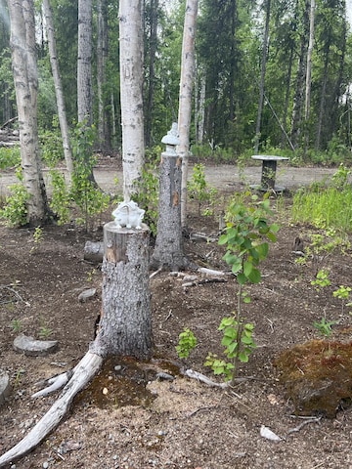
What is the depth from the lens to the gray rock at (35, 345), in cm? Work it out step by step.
Edges: (13, 341), (57, 349)
Physical size across the line of sight: about 34.8 cm
Apparent size = sqrt((57 - 13)^2 + (349 - 341)^2) = 45 px
Focal length: about 410 px
Depth = focal length * physical size / apparent size = 410 * 34.8 / 45 = 317.1 cm
